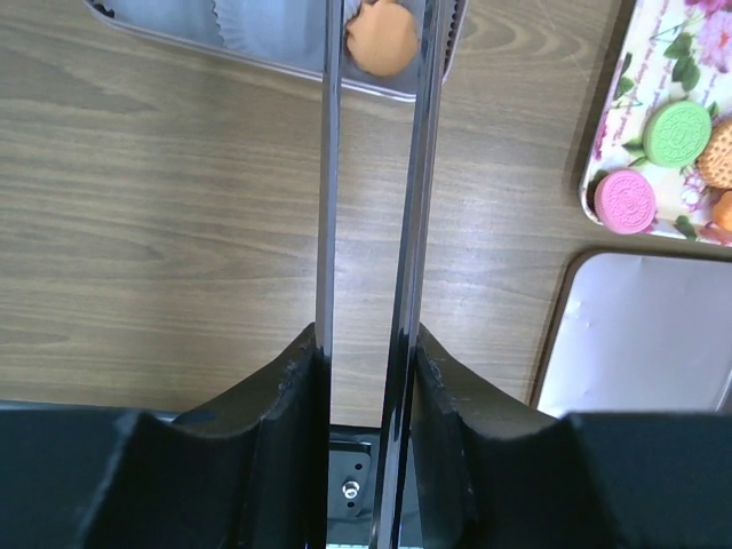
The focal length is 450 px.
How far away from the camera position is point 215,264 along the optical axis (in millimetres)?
307

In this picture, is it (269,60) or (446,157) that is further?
(446,157)

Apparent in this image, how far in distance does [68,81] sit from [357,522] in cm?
38.9

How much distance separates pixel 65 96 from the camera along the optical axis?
0.863 ft

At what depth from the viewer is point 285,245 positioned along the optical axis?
0.308 metres

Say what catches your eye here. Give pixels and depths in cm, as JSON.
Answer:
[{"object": "orange cookie", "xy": [380, 34], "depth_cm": 25.5}]

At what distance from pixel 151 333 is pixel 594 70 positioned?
1.160 feet

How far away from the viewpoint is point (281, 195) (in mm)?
297

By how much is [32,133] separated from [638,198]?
39.5cm

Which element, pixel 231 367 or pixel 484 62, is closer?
pixel 484 62

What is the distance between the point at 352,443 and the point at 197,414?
314mm

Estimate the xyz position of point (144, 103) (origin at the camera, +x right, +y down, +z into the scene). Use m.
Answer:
(-0.137, -0.106, 0.269)

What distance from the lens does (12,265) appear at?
11.42 inches

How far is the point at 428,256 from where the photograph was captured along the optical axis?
1.061 feet

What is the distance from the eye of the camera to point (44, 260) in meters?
0.292

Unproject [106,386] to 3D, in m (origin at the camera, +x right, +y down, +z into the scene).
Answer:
(-0.193, 0.079, 0.326)

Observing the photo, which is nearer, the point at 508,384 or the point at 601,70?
the point at 601,70

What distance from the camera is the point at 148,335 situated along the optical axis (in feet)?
1.041
